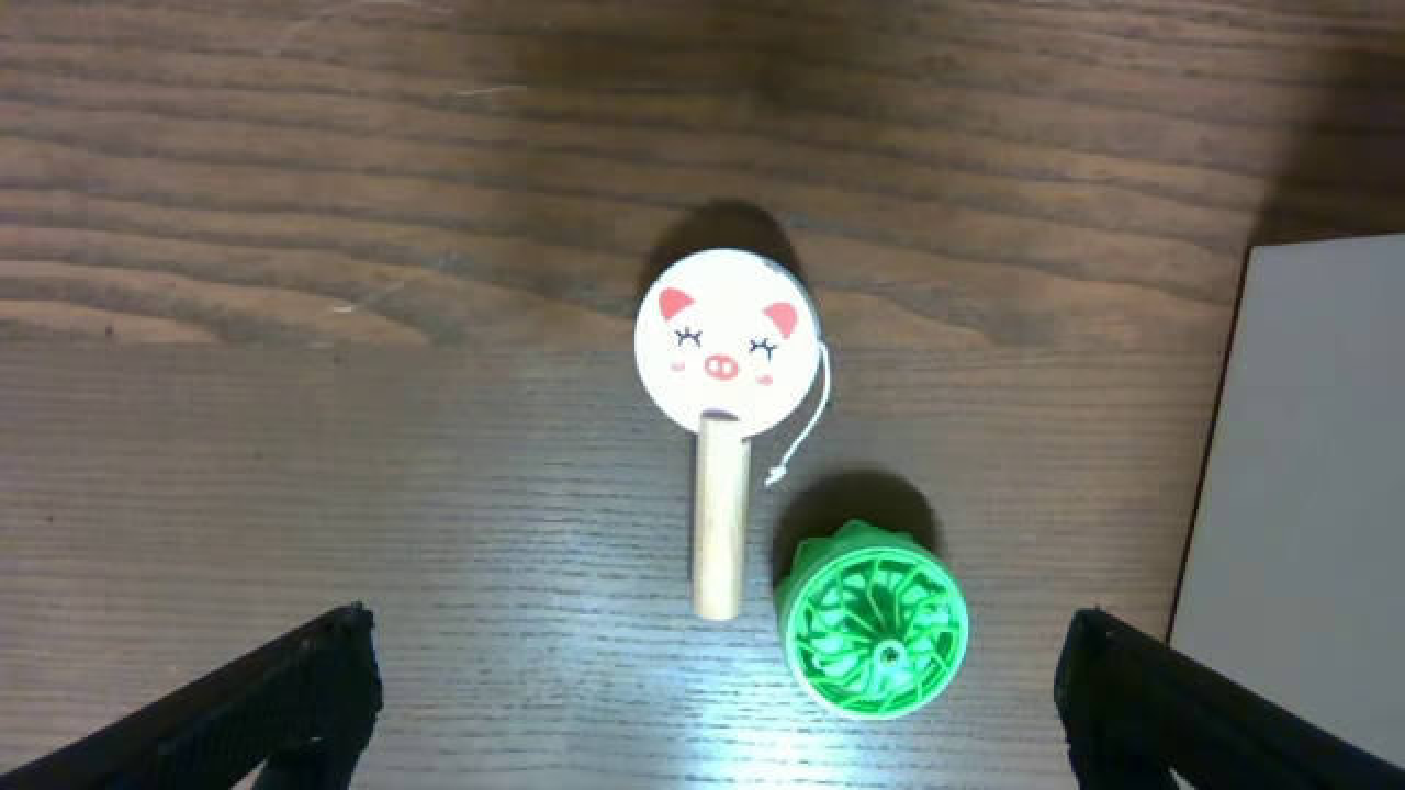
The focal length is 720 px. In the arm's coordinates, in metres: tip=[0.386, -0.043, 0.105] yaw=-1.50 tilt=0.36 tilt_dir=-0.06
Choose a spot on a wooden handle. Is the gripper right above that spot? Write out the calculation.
Wooden handle: at (725, 448)
Spot straight below the gripper: (685, 470)
Error right in the image: about 0.010 m
Error up in the image: about 0.010 m
Image right, in the arm's axes = (cos(yaw), sin(yaw)) = (cos(-1.50), sin(-1.50)) = (0.071, -0.997)
Image up, in the arm's axes = (-sin(yaw), cos(yaw)) = (0.997, 0.071)
Move = error right * image right + error up * image up = 0.010 * (0.071, -0.997) + 0.010 * (0.997, 0.071) = (0.011, -0.009) m
New position = tip + move = (0.386, -0.043) + (0.011, -0.009) = (0.397, -0.052) m
Length of the move = sqrt(0.011^2 + (-0.009)^2) = 0.014 m
Lined up (within 0.02 m)? 0.014 < 0.02, so yes
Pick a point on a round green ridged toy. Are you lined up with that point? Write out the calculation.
Round green ridged toy: at (870, 604)
Spot straight below the gripper: (685, 470)
Error right in the image: about 0.049 m
Error up in the image: about -0.031 m
Image right, in the arm's axes = (cos(yaw), sin(yaw)) = (cos(-1.50), sin(-1.50)) = (0.071, -0.997)
Image up, in the arm's axes = (-sin(yaw), cos(yaw)) = (0.997, 0.071)
Move = error right * image right + error up * image up = 0.049 * (0.071, -0.997) + (-0.031) * (0.997, 0.071) = (-0.027, -0.051) m
New position = tip + move = (0.386, -0.043) + (-0.027, -0.051) = (0.359, -0.094) m
Length of the move = sqrt((-0.027)^2 + (-0.051)^2) = 0.058 m
Lined up (within 0.02 m)? 0.058 >= 0.02, so no
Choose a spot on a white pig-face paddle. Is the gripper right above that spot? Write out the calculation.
White pig-face paddle: at (729, 350)
Spot straight below the gripper: (685, 470)
Error right in the image: about 0.011 m
Error up in the image: about 0.036 m
Image right, in the arm's axes = (cos(yaw), sin(yaw)) = (cos(-1.50), sin(-1.50)) = (0.071, -0.997)
Image up, in the arm's axes = (-sin(yaw), cos(yaw)) = (0.997, 0.071)
Move = error right * image right + error up * image up = 0.011 * (0.071, -0.997) + 0.036 * (0.997, 0.071) = (0.037, -0.008) m
New position = tip + move = (0.386, -0.043) + (0.037, -0.008) = (0.423, -0.051) m
Length of the move = sqrt(0.037^2 + (-0.008)^2) = 0.038 m
Lined up (within 0.02 m)? 0.038 >= 0.02, so no
